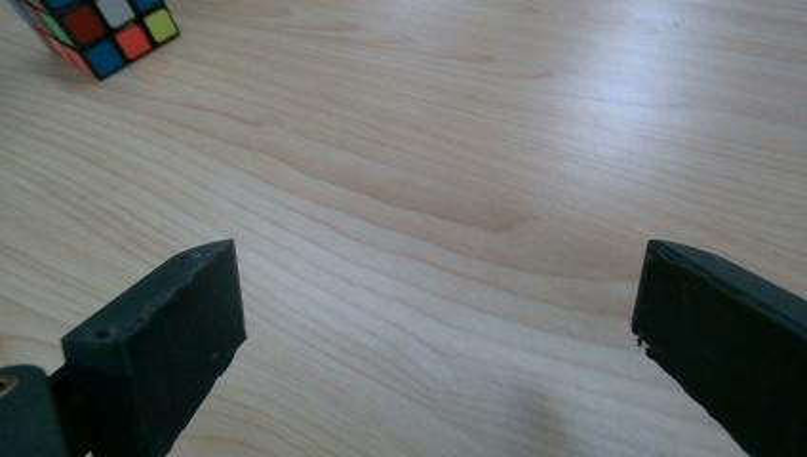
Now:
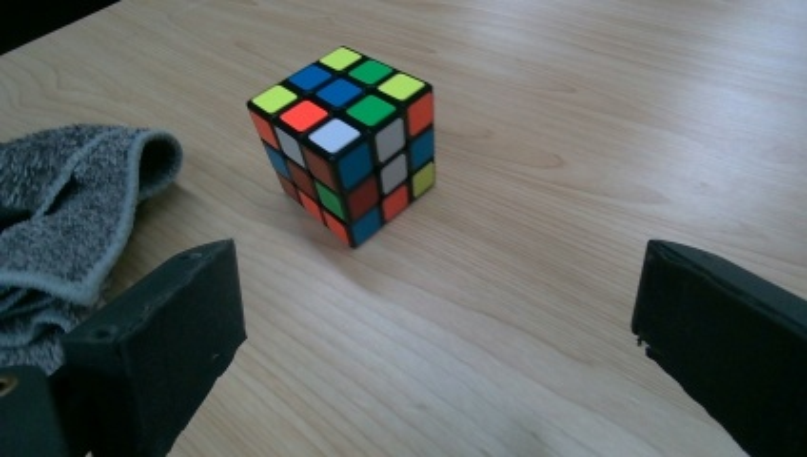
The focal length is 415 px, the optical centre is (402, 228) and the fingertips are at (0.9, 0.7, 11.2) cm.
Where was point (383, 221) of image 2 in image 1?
[127, 59]
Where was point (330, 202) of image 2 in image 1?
[49, 26]
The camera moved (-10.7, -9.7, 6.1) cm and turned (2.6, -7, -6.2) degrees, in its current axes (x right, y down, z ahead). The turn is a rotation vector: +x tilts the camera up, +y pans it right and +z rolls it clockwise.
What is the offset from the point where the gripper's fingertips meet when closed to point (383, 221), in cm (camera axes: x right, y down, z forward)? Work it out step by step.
Same point in image 1: (127, 59)
Lens distortion: small
Corrected for the turn = (127, 59) rotated by (-2.6, 7, 6.2) degrees = (215, 67)
Shift in x = 215 − 383 = -168 px
Pixels from centre = 215 − 402 = -187 px
Depth = (focal length × move right − pixels from centre × move ahead) ÷ shift = (415 × (-10.7) − (-187) × 6.1) ÷ (-168) = (-4440.5 − (-1140.7)) ÷ (-168) = -3299.8 ÷ (-168) = 19.6 cm
Right of the camera = (x − centre x) × depth ÷ focal length = (383 − 402) × 19.6 ÷ 415 = -0.9 cm
Down from the camera = (y − centre y) × depth ÷ focal length = (221 − 228) × 19.6 ÷ 415 = -0.3 cm
Offset = (right, down, depth) − fingertips = (-0.9, -0.3, 19.6) − (0.9, 0.7, 11.2) = (-1.8, -1.0, 8.4) cm
Between the fingers? no
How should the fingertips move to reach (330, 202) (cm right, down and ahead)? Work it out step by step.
Same point in image 1: (49, 26)
Lens distortion: small
Corrected for the turn = (49, 26) rotated by (-2.6, 7, 6.2) degrees = (154, 34)
Shift in x = 154 − 330 = -176 px
Pixels from centre = 154 − 402 = -248 px
Depth = (focal length × move right − pixels from centre × move ahead) ÷ shift = (415 × (-10.7) − (-248) × 6.1) ÷ (-176) = (-4440.5 − (-1512.8)) ÷ (-176) = -2927.7 ÷ (-176) = 16.6 cm
Right of the camera = (x − centre x) × depth ÷ focal length = (330 − 402) × 16.6 ÷ 415 = -2.9 cm
Down from the camera = (y − centre y) × depth ÷ focal length = (202 − 228) × 16.6 ÷ 415 = -1.0 cm
Offset = (right, down, depth) − fingertips = (-2.9, -1.0, 16.6) − (0.9, 0.7, 11.2) = (-3.8, -1.7, 5.4) cm
Between the fingers? no
